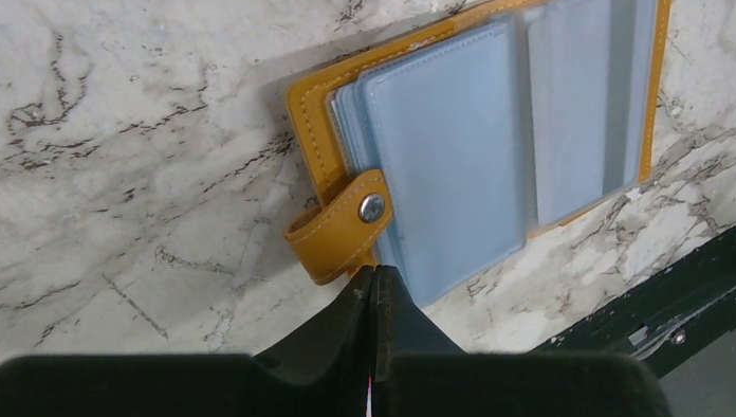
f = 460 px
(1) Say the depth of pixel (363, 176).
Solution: around 5.4 inches
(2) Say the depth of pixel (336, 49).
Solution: around 5.4 inches
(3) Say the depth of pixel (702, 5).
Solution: around 7.4 inches
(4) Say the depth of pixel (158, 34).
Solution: around 4.7 inches
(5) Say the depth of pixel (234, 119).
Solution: around 5.3 inches
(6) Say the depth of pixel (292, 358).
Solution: around 2.9 inches
